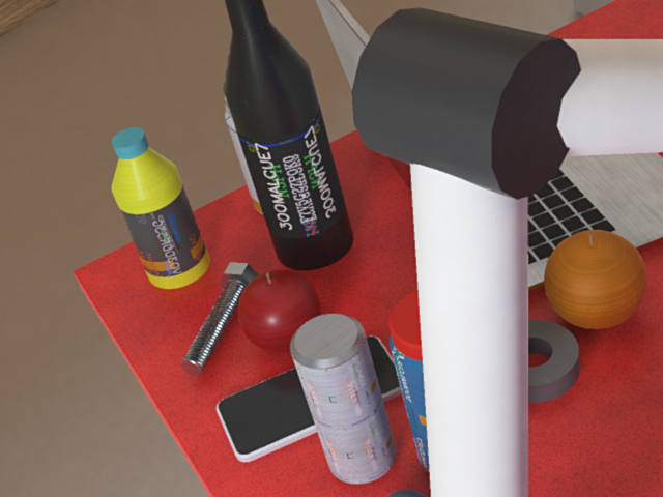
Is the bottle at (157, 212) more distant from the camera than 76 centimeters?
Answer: yes
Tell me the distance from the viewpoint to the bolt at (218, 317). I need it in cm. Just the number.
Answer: 101.0
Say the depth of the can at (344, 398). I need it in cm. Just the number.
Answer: 80.1
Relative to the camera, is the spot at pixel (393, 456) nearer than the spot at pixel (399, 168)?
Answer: yes
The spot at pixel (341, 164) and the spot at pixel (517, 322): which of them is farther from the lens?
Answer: spot at pixel (341, 164)
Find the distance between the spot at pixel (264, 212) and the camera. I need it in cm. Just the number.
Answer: 104.8
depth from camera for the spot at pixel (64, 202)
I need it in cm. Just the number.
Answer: 285.6
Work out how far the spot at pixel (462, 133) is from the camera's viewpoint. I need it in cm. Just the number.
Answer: 42.9
